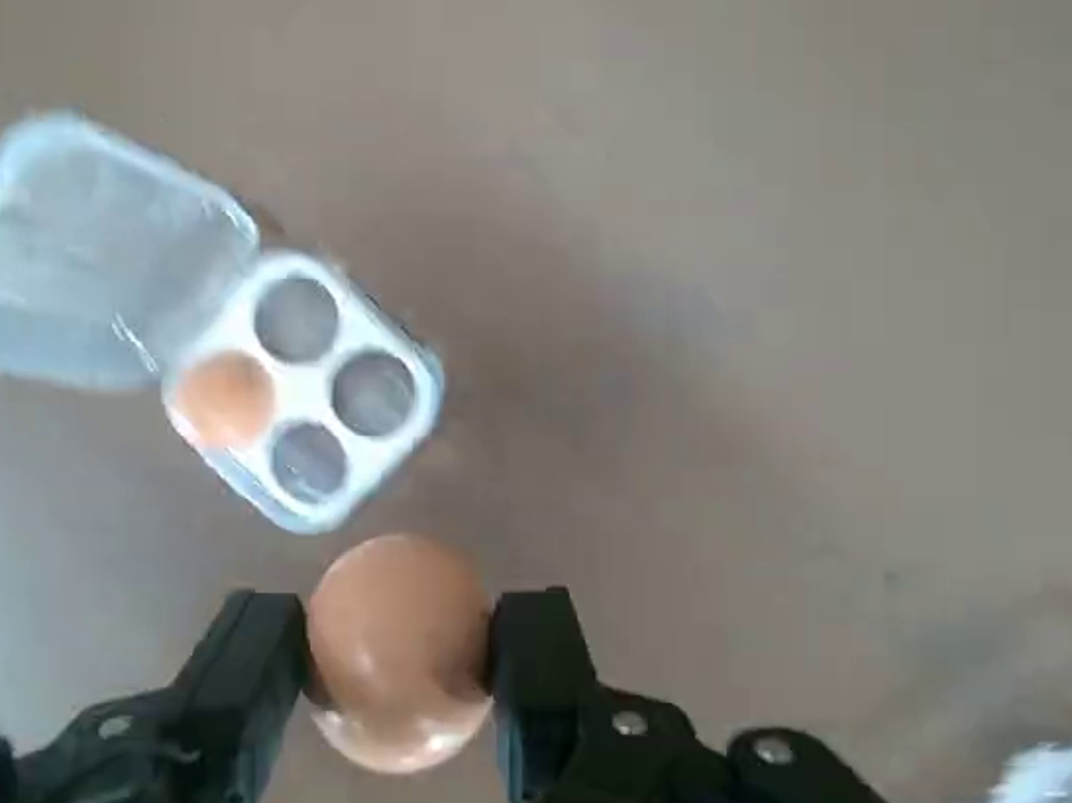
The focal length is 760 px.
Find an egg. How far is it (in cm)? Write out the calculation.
Location: (218, 403)
Edge pixels: (167, 400), (273, 400)
Size in pixels = 273 - 167 = 106 px
Physical size ≈ 4.4 cm
Distance = focal length × physical size / size in pixels = 760 × 4.4 / 106 = 31.5 cm
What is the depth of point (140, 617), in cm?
41.0
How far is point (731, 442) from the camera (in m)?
0.34
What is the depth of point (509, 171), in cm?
33.3
